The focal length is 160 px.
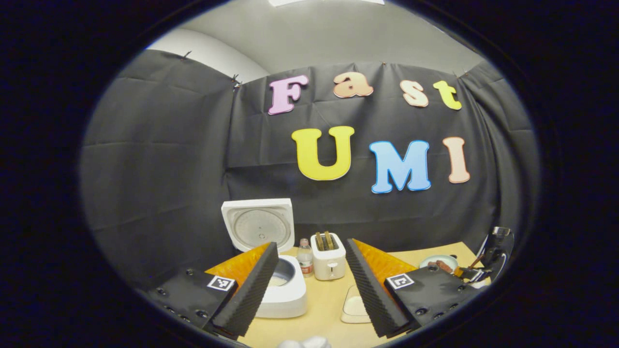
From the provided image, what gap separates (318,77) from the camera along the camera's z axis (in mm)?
890

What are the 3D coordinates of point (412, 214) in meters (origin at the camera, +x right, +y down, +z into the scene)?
(0.612, 0.262, 0.748)

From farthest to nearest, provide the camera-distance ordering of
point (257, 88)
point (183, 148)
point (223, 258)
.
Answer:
point (257, 88) → point (223, 258) → point (183, 148)

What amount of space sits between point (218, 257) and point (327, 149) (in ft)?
3.710

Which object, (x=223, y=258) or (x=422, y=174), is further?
(x=223, y=258)

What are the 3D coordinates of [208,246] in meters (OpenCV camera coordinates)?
(-0.689, 0.543, 0.774)

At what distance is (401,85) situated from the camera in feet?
2.341

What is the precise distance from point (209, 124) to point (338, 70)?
3.372 feet

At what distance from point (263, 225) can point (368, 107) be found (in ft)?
2.946

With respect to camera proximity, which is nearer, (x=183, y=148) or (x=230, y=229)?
(x=230, y=229)

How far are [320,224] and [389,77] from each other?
119.6cm

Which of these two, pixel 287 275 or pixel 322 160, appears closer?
pixel 287 275

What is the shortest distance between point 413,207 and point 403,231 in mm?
182

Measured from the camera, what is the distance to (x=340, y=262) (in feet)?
1.741

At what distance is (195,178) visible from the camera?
2.576 ft

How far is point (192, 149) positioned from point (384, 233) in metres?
1.351

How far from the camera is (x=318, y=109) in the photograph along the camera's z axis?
0.885 m

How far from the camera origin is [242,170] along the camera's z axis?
1006mm

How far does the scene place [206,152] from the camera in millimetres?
875

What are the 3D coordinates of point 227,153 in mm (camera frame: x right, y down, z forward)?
(-637, -194, 1047)

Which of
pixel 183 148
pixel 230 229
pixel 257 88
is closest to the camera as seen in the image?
pixel 230 229

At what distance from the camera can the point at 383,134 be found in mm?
782

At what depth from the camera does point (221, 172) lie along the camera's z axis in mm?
989
